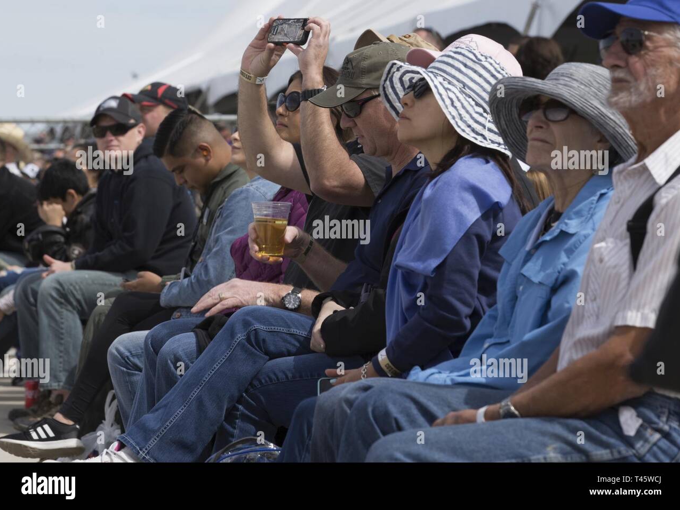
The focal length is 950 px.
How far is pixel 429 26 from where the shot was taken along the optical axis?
30.2 feet

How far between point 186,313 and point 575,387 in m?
2.76

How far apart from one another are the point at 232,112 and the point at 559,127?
14118 millimetres

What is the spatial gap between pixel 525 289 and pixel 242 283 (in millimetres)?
1772

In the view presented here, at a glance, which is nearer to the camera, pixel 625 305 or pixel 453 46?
pixel 625 305

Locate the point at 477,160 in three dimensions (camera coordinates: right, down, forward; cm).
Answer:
(44, -30, 302)

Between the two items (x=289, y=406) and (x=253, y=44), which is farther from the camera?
(x=253, y=44)

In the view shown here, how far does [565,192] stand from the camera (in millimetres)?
2657

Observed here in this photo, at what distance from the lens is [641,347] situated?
6.82ft

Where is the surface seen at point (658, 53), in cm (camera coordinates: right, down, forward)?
(75, -47, 223)

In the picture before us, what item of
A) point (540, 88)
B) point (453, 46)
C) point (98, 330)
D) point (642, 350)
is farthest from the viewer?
point (98, 330)

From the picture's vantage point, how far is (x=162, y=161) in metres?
5.55

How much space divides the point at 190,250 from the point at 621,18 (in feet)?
10.7

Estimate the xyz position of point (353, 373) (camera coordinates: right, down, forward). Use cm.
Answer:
(4, 38, 306)

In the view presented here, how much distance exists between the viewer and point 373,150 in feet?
12.3

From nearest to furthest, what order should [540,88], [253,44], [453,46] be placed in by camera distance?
1. [540,88]
2. [453,46]
3. [253,44]

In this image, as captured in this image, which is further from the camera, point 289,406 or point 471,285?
point 289,406

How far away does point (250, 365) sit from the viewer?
3.40m

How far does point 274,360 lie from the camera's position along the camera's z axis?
3428mm

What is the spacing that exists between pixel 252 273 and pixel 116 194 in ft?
6.87

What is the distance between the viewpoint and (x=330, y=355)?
3.32m

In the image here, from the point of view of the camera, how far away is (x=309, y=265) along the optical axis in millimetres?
3873

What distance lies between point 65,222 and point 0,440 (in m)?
2.72
